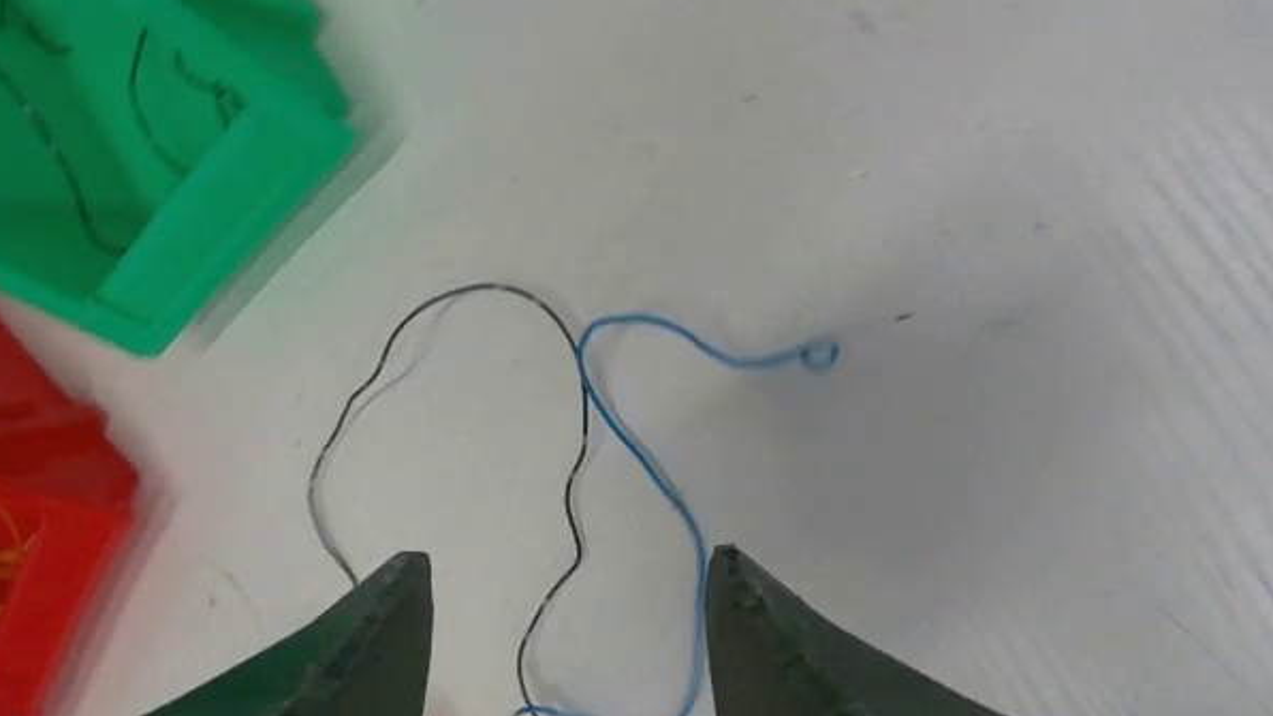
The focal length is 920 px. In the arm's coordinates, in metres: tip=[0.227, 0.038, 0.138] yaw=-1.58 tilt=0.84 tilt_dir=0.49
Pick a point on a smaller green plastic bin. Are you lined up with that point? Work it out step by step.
Smaller green plastic bin: at (105, 101)
Where the gripper would land, going straight down: (773, 444)
Error right in the image ≈ -0.260 m
Error up in the image ≈ 0.115 m
Image right, in the arm's axes = (cos(yaw), sin(yaw)) = (cos(-1.58), sin(-1.58)) = (-0.009, -1.000)
Image up, in the arm's axes = (-sin(yaw), cos(yaw)) = (1.000, -0.009)
Move = error right × image right + error up × image up = -0.260 × (-0.009, -1.000) + 0.115 × (1.000, -0.009) = (0.117, 0.259) m
Goal = tip + move = (0.227, 0.038) + (0.117, 0.259) = (0.344, 0.297) m
Distance to move = √(0.117² + 0.259²) = 0.284 m
Lined up (within 0.02 m)? 0.284 ≥ 0.02, so no
